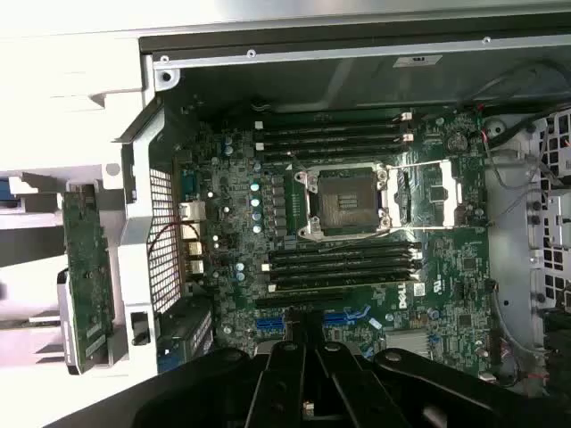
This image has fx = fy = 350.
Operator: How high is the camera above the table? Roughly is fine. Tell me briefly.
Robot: The camera is at 14 in.
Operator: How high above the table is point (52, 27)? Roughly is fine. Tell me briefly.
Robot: Its height is 7 in.
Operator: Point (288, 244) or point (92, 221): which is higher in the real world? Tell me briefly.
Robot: It's point (92, 221).
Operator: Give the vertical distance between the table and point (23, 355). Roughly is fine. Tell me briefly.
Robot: Its height is 0 in.
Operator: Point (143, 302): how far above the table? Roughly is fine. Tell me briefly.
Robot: It's 6 in up.
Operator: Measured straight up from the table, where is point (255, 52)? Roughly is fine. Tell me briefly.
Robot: Its height is 6 in.
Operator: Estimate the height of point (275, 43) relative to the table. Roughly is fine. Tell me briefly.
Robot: Its height is 6 in.
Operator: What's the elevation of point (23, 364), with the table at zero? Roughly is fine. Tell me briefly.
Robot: It's 0 in up.
